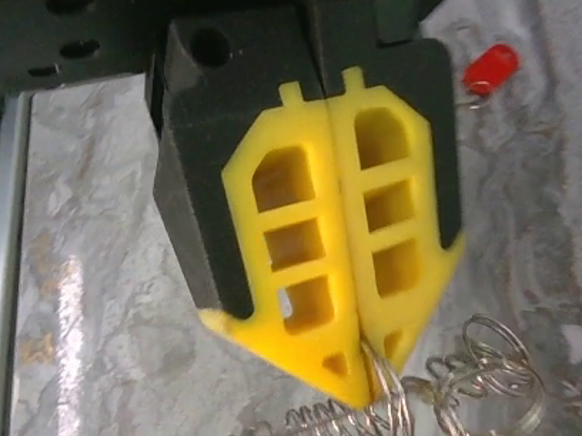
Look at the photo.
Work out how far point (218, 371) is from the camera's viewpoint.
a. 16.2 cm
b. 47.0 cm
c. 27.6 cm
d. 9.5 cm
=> c
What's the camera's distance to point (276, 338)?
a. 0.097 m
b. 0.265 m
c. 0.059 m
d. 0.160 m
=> a
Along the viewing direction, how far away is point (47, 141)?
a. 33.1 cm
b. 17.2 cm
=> a
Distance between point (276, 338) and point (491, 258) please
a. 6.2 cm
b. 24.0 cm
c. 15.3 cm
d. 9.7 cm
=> b
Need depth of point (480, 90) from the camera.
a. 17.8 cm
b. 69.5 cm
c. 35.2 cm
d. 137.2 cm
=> c
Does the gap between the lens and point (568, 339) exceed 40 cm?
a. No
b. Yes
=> a
